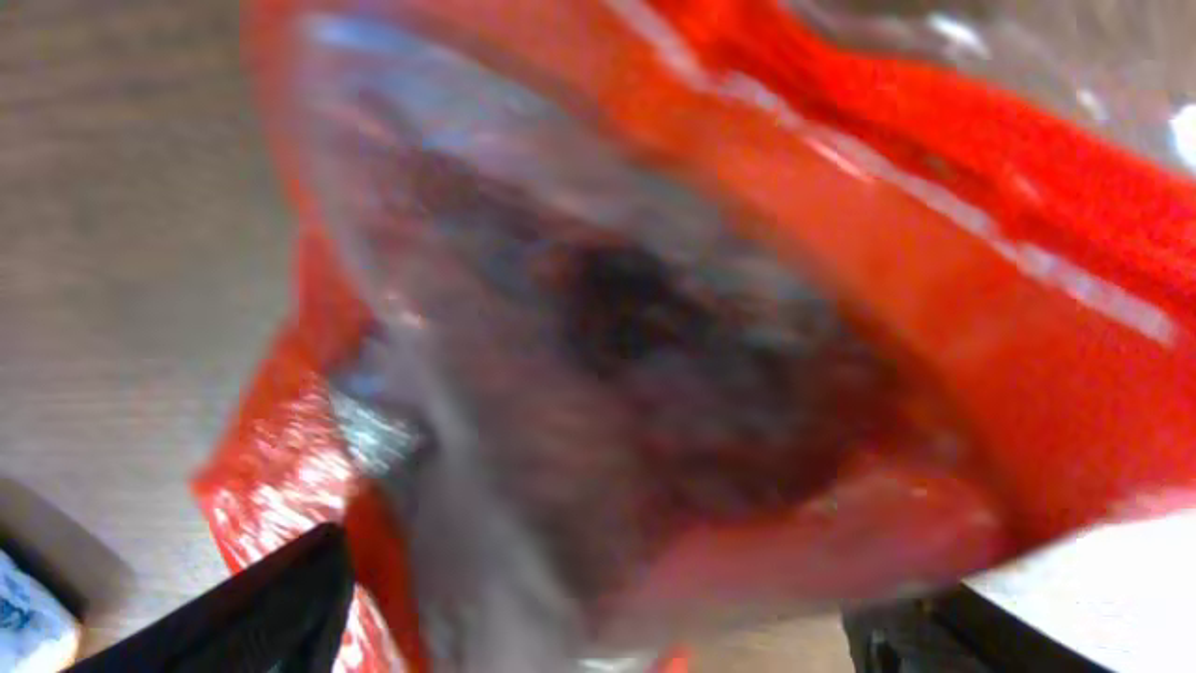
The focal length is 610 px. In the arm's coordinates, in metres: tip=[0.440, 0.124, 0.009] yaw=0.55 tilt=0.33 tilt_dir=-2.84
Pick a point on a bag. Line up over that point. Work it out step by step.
Bag: at (748, 281)
Going straight down, the gripper lands at: (624, 489)
Offset right in the image ≈ 0.018 m
Offset up in the image ≈ 0.041 m
Image right, in the arm's axes = (cos(yaw), sin(yaw)) = (cos(0.55), sin(0.55)) = (0.853, 0.523)
Image up, in the arm's axes = (-sin(yaw), cos(yaw)) = (-0.523, 0.853)
Move = offset right * image right + offset up * image up = 0.018 * (0.853, 0.523) + 0.041 * (-0.523, 0.853) = (-0.006, 0.044) m
Target = tip + move = (0.440, 0.124) + (-0.006, 0.044) = (0.434, 0.168) m
Length of the move = sqrt((-0.006)^2 + 0.044^2) = 0.044 m
Lined up before the move (within 0.02 m)? 0.044 >= 0.02, so no
